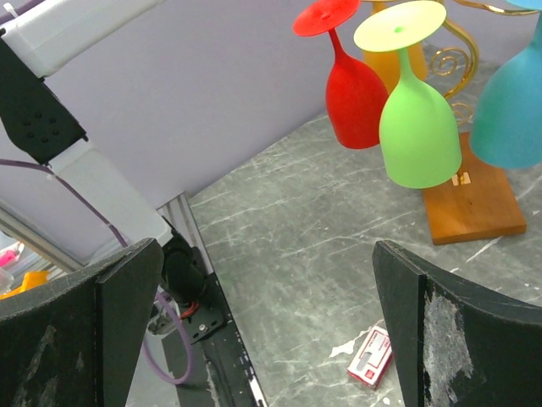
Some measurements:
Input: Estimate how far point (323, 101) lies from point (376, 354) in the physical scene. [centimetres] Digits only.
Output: 61.8
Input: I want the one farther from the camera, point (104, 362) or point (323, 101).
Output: point (323, 101)
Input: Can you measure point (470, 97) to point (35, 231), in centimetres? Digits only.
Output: 93.0
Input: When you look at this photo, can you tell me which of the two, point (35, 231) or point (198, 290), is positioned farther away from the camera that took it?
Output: point (35, 231)
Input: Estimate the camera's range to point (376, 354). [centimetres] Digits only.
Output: 45.6
